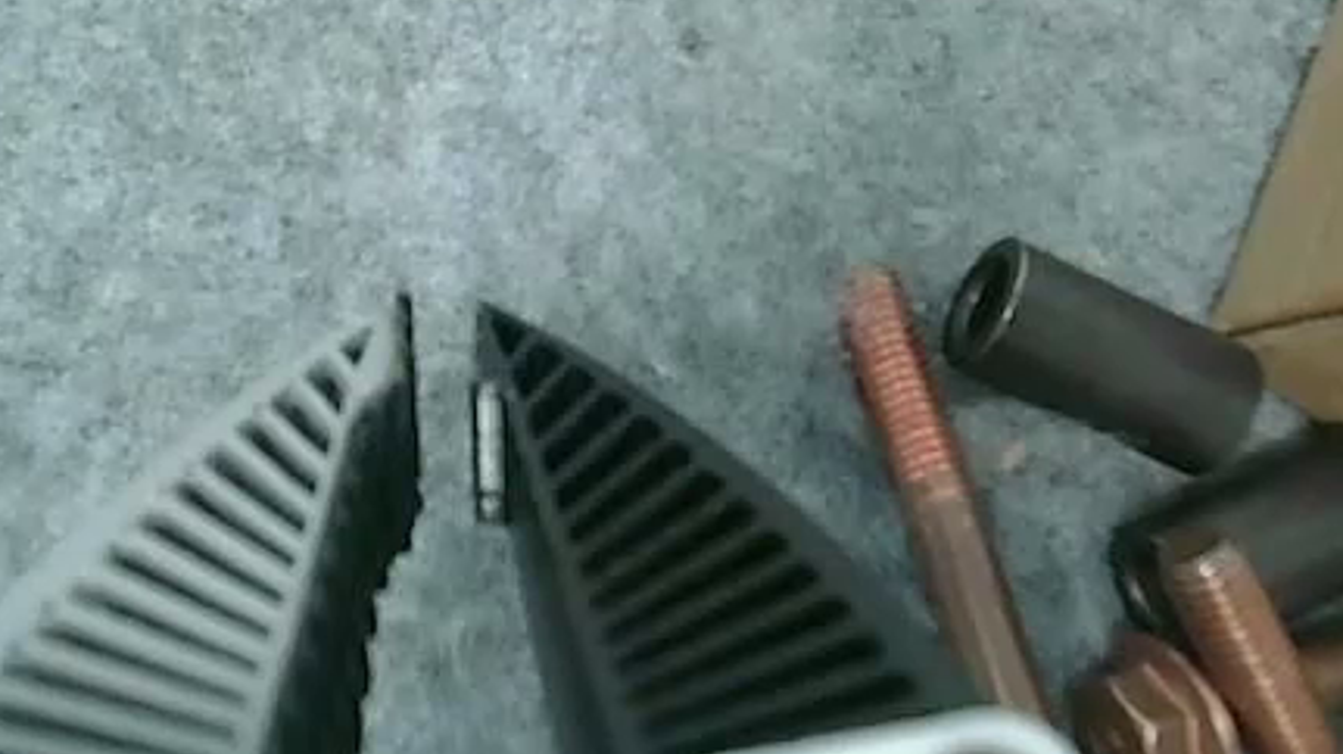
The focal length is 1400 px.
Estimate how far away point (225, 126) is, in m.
0.169
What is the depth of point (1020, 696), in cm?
15.3
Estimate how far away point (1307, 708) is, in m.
0.151
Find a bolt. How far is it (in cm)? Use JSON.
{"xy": [923, 475], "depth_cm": 16.0}
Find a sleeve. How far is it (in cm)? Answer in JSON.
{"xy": [1101, 356], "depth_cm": 16.1}
